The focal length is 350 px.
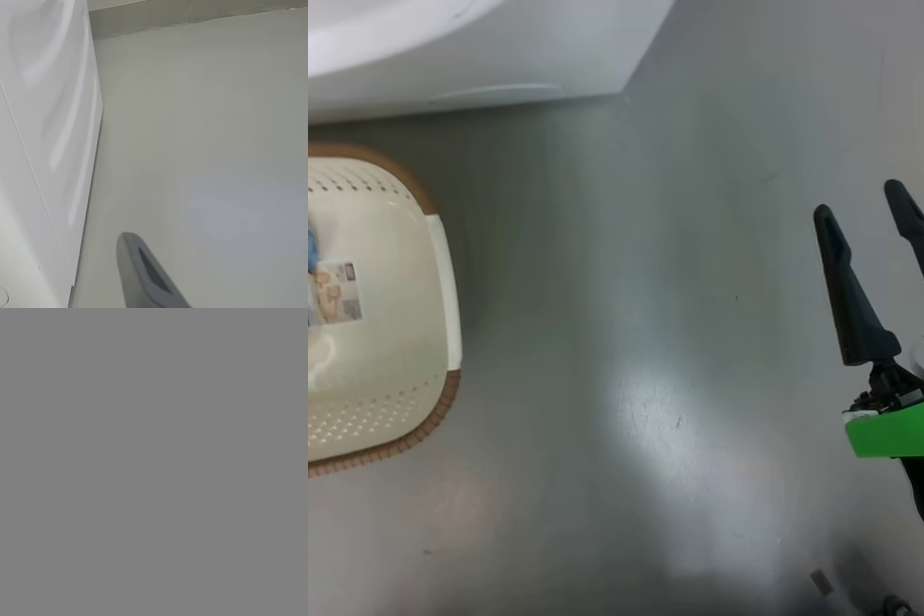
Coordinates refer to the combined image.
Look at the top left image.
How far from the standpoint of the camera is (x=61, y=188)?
1.142 ft

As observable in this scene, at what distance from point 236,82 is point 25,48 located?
1.544 feet

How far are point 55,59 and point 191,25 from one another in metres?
0.549

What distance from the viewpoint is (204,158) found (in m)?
0.541

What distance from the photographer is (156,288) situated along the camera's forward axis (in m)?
0.086

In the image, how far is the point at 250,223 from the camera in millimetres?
457

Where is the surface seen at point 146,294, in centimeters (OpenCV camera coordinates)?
(-0.1, 3.3, 8.4)

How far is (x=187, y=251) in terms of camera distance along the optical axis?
1.405 ft

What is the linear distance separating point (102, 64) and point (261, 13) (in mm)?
331

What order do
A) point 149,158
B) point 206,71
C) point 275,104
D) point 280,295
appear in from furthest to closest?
point 206,71
point 275,104
point 149,158
point 280,295

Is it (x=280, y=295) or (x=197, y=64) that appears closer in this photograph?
(x=280, y=295)

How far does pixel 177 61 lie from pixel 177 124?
188 millimetres

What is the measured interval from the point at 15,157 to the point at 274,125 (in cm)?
43.7

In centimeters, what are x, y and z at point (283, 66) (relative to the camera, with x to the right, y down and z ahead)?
(20.4, -14.3, 69.2)

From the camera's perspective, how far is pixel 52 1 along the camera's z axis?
341mm

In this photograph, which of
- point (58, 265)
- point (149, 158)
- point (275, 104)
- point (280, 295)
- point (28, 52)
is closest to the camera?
point (28, 52)

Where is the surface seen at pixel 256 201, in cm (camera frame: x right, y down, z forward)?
(11.7, 5.9, 48.2)

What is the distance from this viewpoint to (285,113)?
0.602 meters

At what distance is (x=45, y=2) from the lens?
31.5 cm

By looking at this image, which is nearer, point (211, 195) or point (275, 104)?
point (211, 195)

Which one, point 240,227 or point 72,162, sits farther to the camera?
point 240,227

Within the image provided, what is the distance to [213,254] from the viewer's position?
425 mm

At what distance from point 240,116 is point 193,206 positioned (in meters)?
0.188
